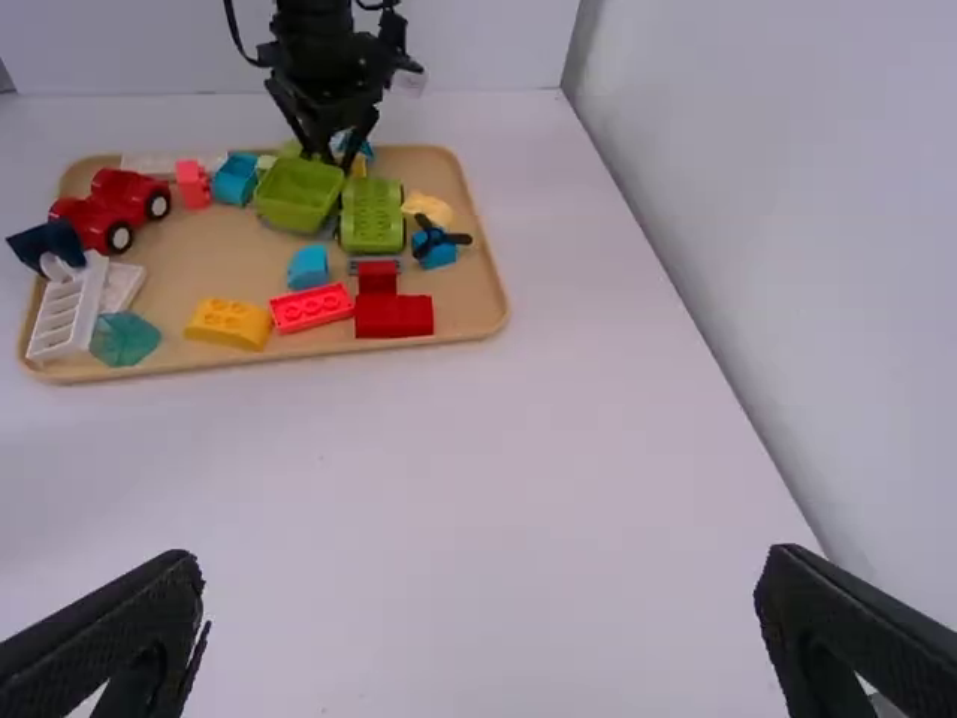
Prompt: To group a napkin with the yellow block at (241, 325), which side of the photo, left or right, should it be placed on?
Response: left

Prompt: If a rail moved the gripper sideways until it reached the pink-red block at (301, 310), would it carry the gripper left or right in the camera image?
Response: left

